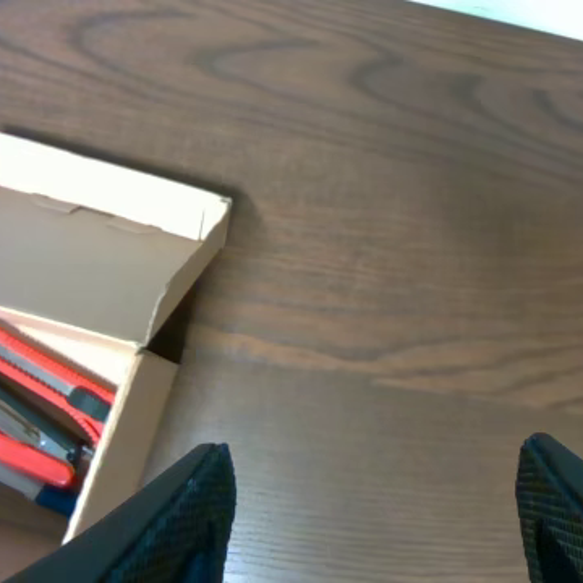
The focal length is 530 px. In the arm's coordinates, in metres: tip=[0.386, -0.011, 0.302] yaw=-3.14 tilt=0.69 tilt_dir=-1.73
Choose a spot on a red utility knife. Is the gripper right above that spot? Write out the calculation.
Red utility knife: at (12, 452)
Where the gripper would land: (319, 439)
Gap right in the image ~ -0.206 m
Gap up in the image ~ -0.011 m
Image right, in the arm's axes = (cos(yaw), sin(yaw)) = (cos(-3.14), sin(-3.14)) = (-1.000, -0.002)
Image up, in the arm's axes = (-sin(yaw), cos(yaw)) = (0.002, -1.000)
Move = gap right * image right + gap up * image up = -0.206 * (-1.000, -0.002) + (-0.011) * (0.002, -1.000) = (0.206, 0.011) m
Goal = tip + move = (0.386, -0.011) + (0.206, 0.011) = (0.592, 0.000) m
Distance to move = sqrt(0.206**2 + 0.011**2) = 0.206 m
Lined up (within 0.02 m)? 0.206 >= 0.02, so no
